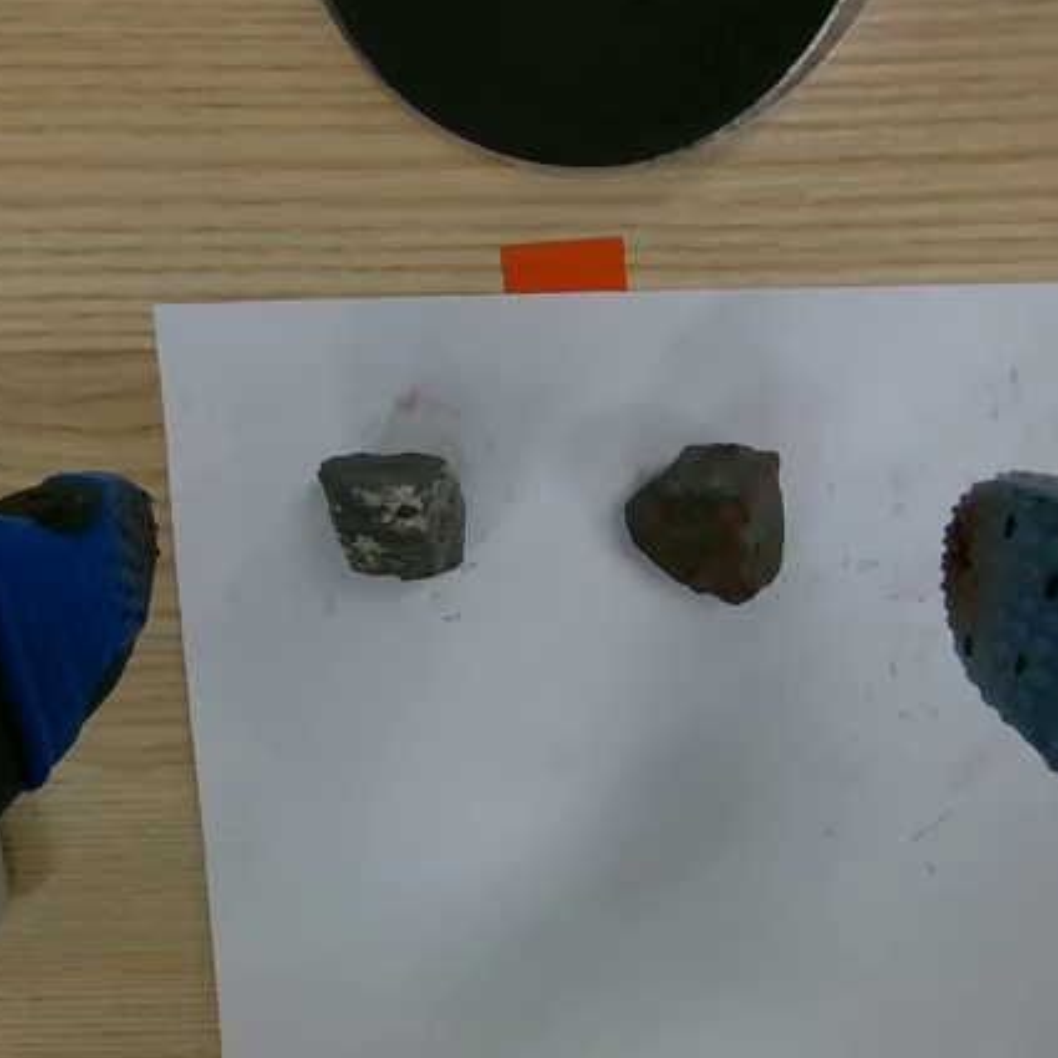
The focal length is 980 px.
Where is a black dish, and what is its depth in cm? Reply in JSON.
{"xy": [591, 18], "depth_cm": 14.7}
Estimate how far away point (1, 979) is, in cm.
19.7
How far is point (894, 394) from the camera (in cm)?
16.3
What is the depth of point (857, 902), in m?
0.187
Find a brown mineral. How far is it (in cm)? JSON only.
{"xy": [708, 521], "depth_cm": 15.0}
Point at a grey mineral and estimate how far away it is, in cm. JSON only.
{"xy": [392, 516], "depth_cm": 14.6}
